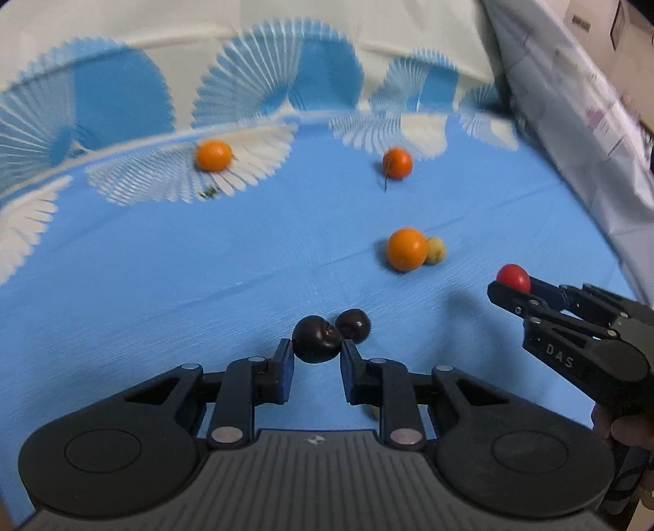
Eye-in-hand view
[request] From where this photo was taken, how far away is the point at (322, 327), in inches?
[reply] 6.0 inches
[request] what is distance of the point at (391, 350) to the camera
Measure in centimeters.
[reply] 22.0 centimeters
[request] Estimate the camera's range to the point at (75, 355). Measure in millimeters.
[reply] 169 millimeters
